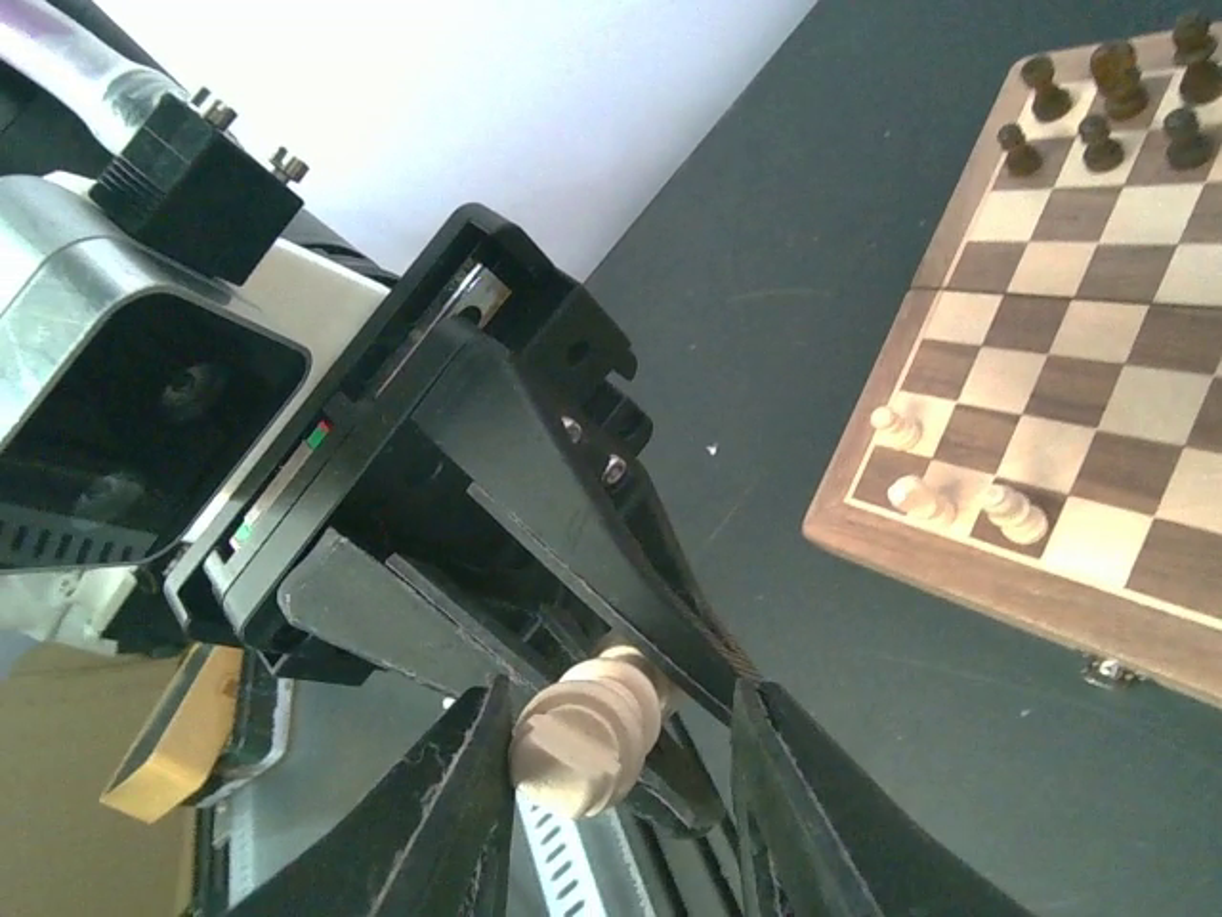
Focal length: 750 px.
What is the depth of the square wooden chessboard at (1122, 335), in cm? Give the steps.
Physical span: about 20.9 cm
Endpoints: (1009, 622), (1187, 171)
Apparent span = sqrt((1187 - 1009)^2 + (622 - 171)^2) = 485 px
Depth = focal length * physical span / apparent span = 750 * 20.9 / 485 = 32.3 cm
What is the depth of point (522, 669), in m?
0.12
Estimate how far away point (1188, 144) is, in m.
0.31
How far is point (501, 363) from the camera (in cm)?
12.8
